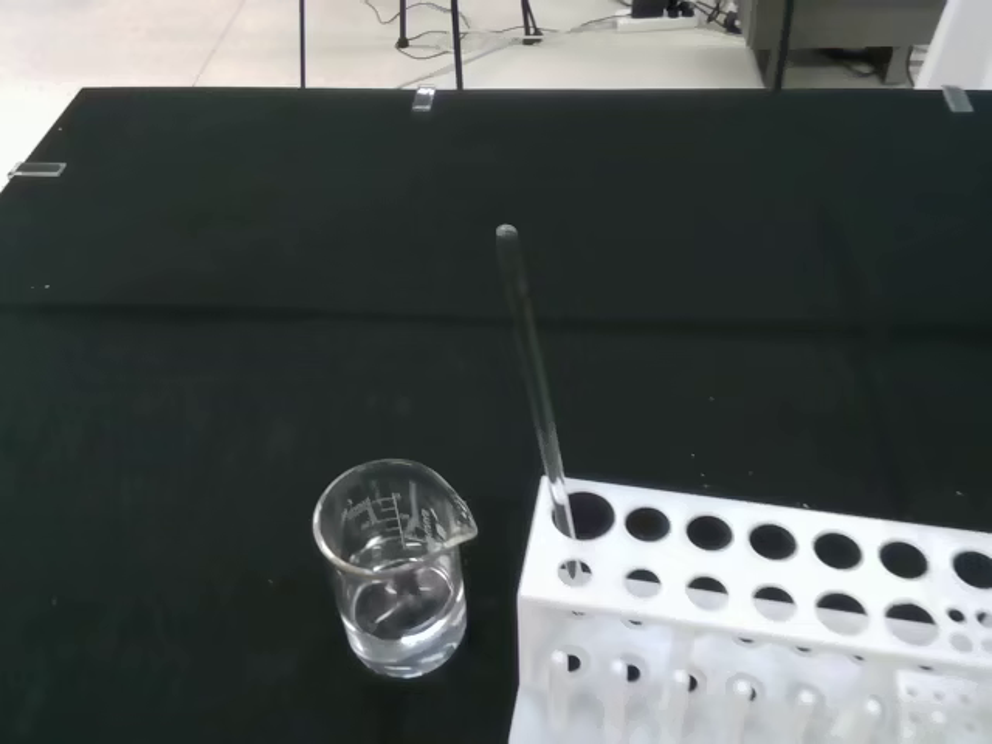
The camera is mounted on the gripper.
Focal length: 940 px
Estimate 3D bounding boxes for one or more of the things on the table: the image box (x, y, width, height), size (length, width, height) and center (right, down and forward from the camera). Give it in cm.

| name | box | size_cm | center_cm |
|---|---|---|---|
| clear glass beaker | [313, 460, 164, 217] | [6.8, 6.8, 9.9] | [-4.7, 10.2, 47.7] |

